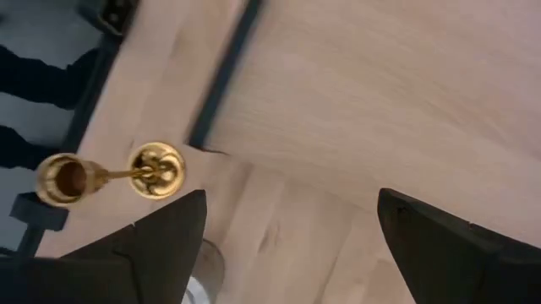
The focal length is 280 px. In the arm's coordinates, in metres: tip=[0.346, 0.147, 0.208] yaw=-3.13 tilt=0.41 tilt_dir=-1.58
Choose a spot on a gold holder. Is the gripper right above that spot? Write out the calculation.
Gold holder: at (72, 176)
Where the gripper would land: (275, 178)
Error right in the picture ≈ -0.134 m
Error up in the picture ≈ 0.007 m
Picture right, in the arm's axes = (cos(yaw), sin(yaw)) = (cos(-3.13), sin(-3.13)) = (-1.000, -0.012)
Picture up, in the arm's axes = (-sin(yaw), cos(yaw)) = (0.012, -1.000)
Move = error right · picture right + error up · picture up = -0.134 · (-1.000, -0.012) + 0.007 · (0.012, -1.000) = (0.134, -0.005) m
New position = tip + move = (0.346, 0.147) + (0.134, -0.005) = (0.480, 0.142) m
Length of the move = √(0.134² + (-0.005)²) = 0.134 m
Lined up (within 0.02 m)? 0.134 ≥ 0.02, so no
